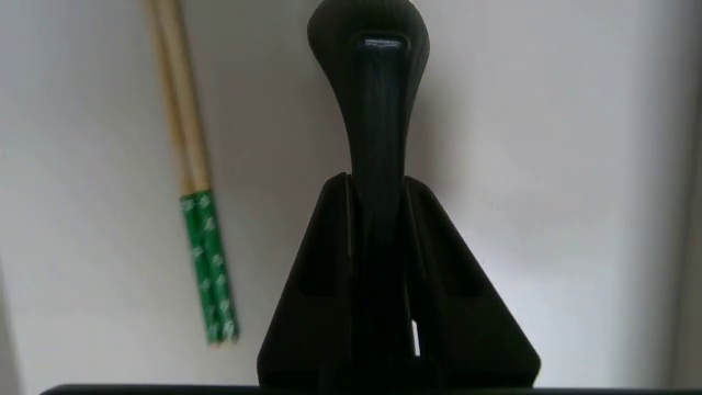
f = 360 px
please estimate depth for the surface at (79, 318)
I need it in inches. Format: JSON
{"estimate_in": 8}
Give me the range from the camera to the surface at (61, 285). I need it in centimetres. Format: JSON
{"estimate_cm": 19}
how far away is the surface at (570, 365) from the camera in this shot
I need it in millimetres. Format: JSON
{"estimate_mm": 202}
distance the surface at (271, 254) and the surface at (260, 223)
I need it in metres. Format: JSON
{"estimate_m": 0.02}
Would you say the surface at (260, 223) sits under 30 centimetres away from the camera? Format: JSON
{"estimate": true}
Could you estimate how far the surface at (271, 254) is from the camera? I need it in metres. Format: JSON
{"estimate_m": 0.19}
